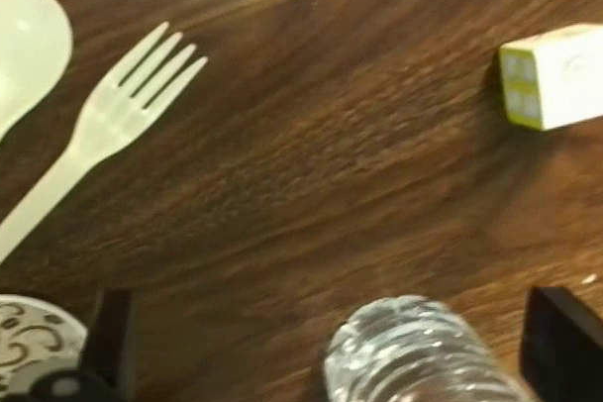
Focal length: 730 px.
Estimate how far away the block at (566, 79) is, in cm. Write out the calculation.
True span: about 3.3 cm
Opposite edges: (554, 31), (577, 121)
Span in pixels = sqrt((577 - 554)^2 + (121 - 31)^2) = 93 px
Distance from the camera = focal length * true span / span in pixels = 730 * 3.3 / 93 = 25.9 cm
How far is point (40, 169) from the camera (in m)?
0.284
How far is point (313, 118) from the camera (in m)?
0.282
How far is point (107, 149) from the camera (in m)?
0.279
